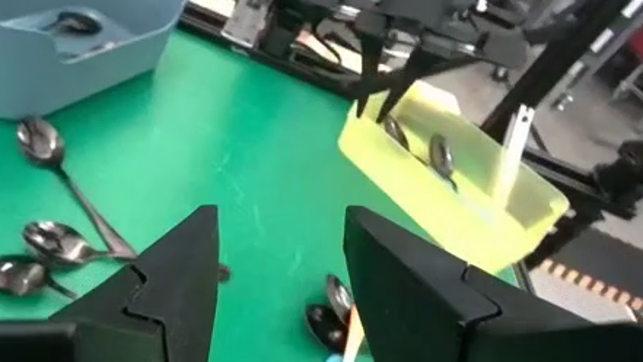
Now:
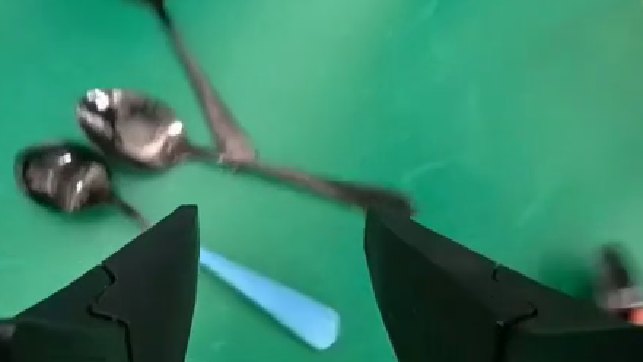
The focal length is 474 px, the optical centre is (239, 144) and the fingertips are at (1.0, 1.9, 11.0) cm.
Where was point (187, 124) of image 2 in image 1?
[89, 239]
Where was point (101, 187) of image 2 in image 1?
[40, 279]
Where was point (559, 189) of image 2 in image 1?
[307, 252]
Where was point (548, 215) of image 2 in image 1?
[304, 266]
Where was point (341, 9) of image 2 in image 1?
[173, 165]
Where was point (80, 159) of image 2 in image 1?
[22, 264]
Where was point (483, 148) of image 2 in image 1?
[265, 235]
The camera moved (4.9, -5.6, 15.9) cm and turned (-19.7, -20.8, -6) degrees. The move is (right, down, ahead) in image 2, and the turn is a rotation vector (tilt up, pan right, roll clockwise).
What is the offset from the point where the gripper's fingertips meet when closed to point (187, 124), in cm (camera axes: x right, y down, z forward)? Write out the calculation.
Same point in image 1: (89, 239)
Lens distortion: small
Without the rotation = (89, 239) rotated by (19.7, 20.8, 6) degrees = (267, 66)
Parallax in x = 267 − 187 = 80 px
Pixels from centre = 267 − 239 = 28 px
Depth = (focal length × move right − pixels from centre × move ahead) / parallax = (474 × 4.9 − 28 × 15.9) / 80 = (2322.6 − 445.2) / 80 = 1877.4 / 80 = 23.5 cm
Right of the camera = (x − centre x) × depth / focal length = (187 − 239) × 23.5 / 474 = -2.6 cm
Down from the camera = (y − centre y) × depth / focal length = (124 − 144) × 23.5 / 474 = -1.0 cm
Offset = (right, down, depth) − fingertips = (-2.6, -1.0, 23.5) − (1.0, 1.9, 11.0) = (-3.6, -2.9, 12.5) cm
Would closing now pinch that exact spot? no
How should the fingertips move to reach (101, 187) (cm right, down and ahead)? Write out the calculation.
Same point in image 1: (40, 279)
Lens distortion: small
Without the rotation = (40, 279) rotated by (19.7, 20.8, 6) degrees = (223, 97)
Parallax in x = 223 − 101 = 122 px
Pixels from centre = 223 − 239 = -16 px
Depth = (focal length × move right − pixels from centre × move ahead) / parallax = (474 × 4.9 − (-16) × 15.9) / 122 = (2322.6 − (-254.4)) / 122 = 2577 / 122 = 21.1 cm
Right of the camera = (x − centre x) × depth / focal length = (101 − 239) × 21.1 / 474 = -6.1 cm
Down from the camera = (y − centre y) × depth / focal length = (187 − 144) × 21.1 / 474 = 1.9 cm
Offset = (right, down, depth) − fingertips = (-6.1, 1.9, 21.1) − (1.0, 1.9, 11.0) = (-7.1, 0.0, 10.1) cm
Would closing now pinch that exact spot? no
